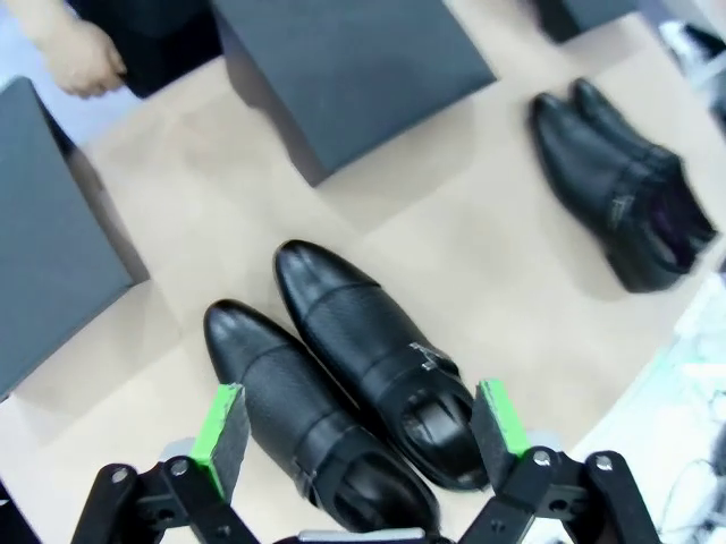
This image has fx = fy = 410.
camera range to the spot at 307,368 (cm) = 31.5
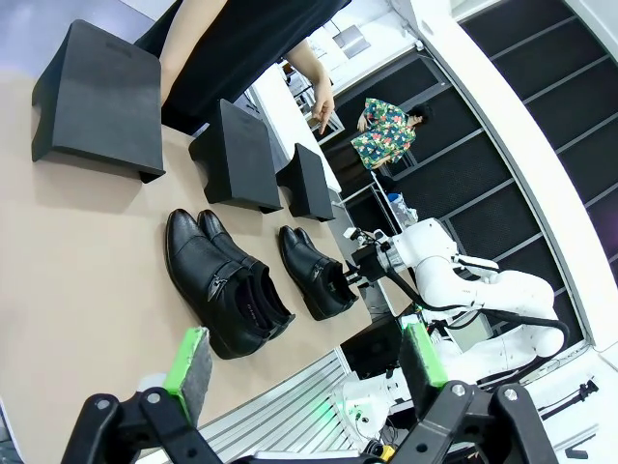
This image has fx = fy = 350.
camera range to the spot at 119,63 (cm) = 47.7
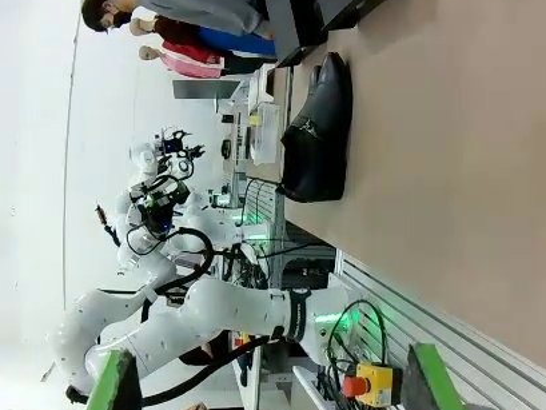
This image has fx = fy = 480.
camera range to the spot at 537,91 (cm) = 36.0
